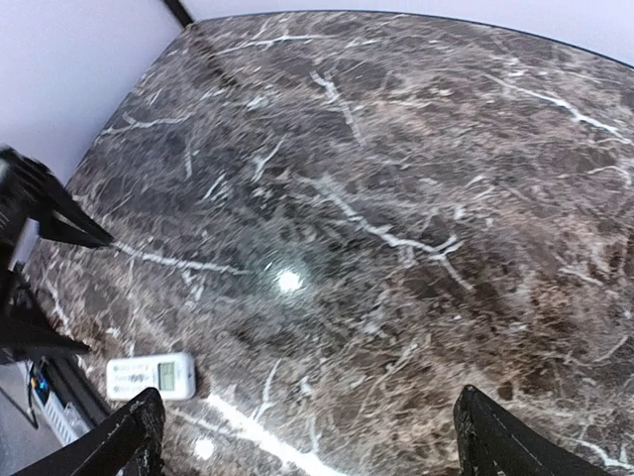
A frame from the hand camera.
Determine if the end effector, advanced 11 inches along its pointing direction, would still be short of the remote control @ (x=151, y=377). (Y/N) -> N
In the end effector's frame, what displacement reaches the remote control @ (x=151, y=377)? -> 17.0 centimetres left, then 18.5 centimetres down, then 16.1 centimetres forward
